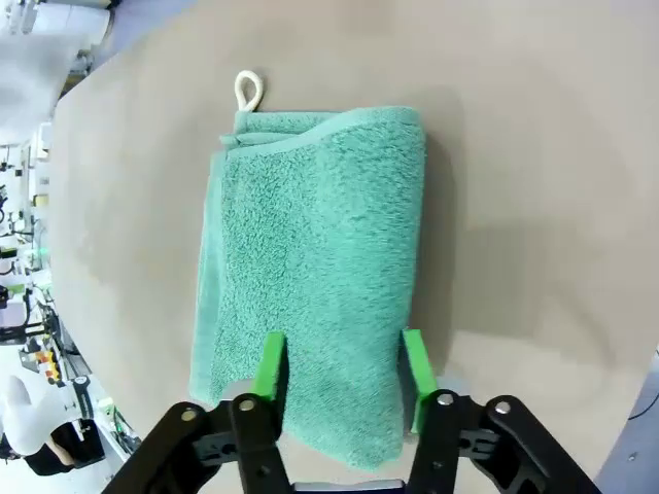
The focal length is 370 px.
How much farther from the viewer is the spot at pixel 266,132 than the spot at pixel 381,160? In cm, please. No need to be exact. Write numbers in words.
Eight centimetres
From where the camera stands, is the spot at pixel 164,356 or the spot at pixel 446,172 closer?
The spot at pixel 446,172
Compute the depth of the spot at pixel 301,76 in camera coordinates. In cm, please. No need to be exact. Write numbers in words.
Twenty-three centimetres
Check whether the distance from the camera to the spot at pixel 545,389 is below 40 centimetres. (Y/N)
Y
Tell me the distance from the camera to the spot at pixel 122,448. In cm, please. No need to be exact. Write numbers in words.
Ninety-three centimetres
